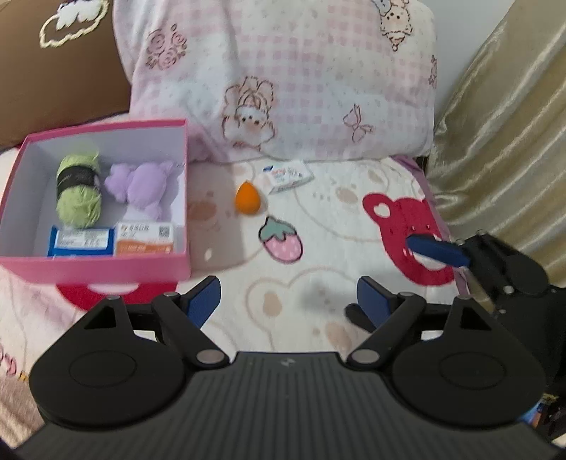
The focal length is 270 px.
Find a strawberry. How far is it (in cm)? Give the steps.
Position in the image: (279, 238)
Edge pixels: (260, 229), (302, 253)
Size in the image = √((302 − 260)² + (253 − 229)²) = 48 px
Physical size ≈ 7.7 cm
Distance = focal length × physical size / size in the image = 270 × 7.7 / 48 = 43.3 cm
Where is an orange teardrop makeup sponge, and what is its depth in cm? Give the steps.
Position in the image: (248, 202)
Edge pixels: (247, 181), (247, 214)
Size in the image = 214 − 181 = 33 px
Physical size ≈ 5.2 cm
Distance = focal length × physical size / size in the image = 270 × 5.2 / 33 = 42.5 cm
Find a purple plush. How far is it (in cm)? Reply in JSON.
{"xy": [140, 185], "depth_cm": 35.3}
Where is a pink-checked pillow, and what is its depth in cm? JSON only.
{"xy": [289, 79], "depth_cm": 40.8}
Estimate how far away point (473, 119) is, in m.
0.674
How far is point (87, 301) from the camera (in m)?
0.279
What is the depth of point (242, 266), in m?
0.379
